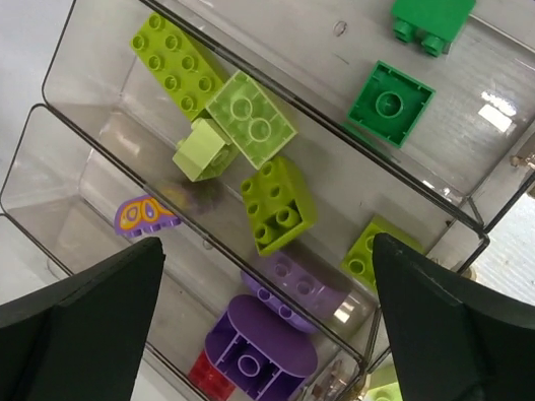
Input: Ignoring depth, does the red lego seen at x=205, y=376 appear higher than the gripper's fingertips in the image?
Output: no
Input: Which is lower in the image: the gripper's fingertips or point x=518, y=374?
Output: point x=518, y=374
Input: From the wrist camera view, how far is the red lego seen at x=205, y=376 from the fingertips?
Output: 6.0 inches
